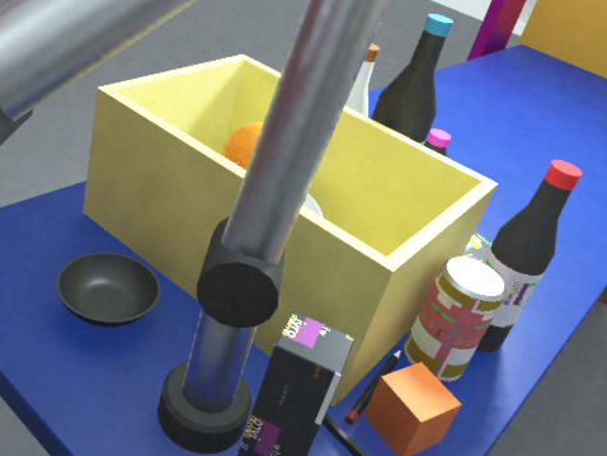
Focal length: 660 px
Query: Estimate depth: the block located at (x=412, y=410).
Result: roughly 61.2 centimetres
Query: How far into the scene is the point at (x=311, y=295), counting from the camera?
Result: roughly 63.0 centimetres
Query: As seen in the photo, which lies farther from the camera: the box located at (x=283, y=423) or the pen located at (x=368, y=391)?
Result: the pen
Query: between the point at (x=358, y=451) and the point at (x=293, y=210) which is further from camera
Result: the point at (x=358, y=451)
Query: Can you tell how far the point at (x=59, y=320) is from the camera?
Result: roughly 64.5 centimetres
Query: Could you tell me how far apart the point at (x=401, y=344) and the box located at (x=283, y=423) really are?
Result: roughly 32.5 centimetres
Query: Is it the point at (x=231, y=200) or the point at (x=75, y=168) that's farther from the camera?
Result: the point at (x=75, y=168)
